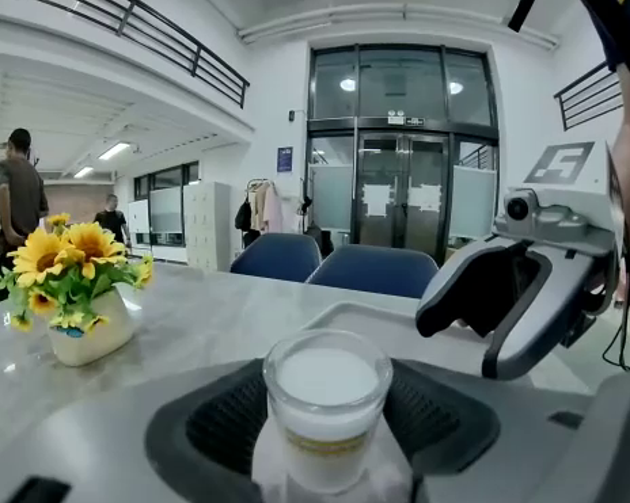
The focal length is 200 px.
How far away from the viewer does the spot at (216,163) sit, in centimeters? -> 399.2 centimeters
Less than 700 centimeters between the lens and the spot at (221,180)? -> yes
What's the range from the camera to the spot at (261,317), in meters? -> 0.330 meters
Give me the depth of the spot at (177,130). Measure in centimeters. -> 312.8 centimeters
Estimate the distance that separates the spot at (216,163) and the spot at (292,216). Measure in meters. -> 2.170 meters
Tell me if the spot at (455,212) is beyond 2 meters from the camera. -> yes
